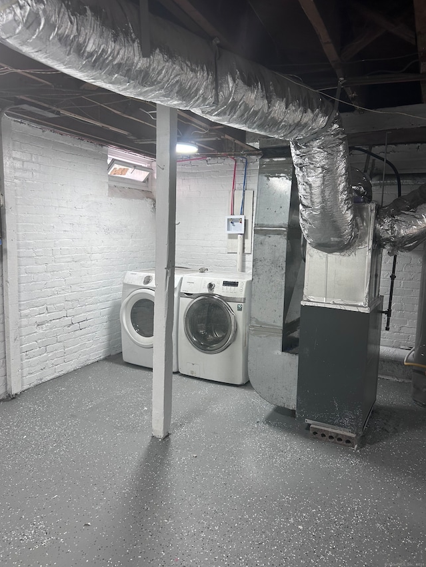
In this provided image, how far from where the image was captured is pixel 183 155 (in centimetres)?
451

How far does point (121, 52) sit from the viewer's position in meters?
1.16

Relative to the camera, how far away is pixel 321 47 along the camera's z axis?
2.27 metres

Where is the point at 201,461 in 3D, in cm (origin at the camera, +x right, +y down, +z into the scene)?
(-7, 112, 244)

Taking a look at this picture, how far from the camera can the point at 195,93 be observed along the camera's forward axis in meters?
1.45

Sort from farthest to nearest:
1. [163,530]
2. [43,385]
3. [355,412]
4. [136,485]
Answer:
1. [43,385]
2. [355,412]
3. [136,485]
4. [163,530]

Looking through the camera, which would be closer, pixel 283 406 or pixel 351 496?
pixel 351 496

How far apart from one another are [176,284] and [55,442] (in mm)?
1796

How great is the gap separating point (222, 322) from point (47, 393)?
167 centimetres

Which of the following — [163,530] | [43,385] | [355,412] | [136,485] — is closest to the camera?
[163,530]

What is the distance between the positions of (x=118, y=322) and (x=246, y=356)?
1599 millimetres

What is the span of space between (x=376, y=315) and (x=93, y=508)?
218 centimetres

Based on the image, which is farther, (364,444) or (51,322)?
(51,322)

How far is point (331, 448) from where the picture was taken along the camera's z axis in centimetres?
262

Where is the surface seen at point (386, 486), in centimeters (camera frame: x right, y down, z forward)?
(101, 118, 225)

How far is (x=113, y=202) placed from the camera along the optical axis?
13.8 ft

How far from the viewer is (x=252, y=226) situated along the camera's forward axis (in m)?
4.36

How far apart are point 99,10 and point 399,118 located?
317cm

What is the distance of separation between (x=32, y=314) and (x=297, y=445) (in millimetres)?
2409

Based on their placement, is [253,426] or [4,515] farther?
[253,426]

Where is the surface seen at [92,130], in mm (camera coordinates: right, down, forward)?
(-1084, -1371, 3476)

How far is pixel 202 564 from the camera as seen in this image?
1677 mm

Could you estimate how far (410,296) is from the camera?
371 centimetres
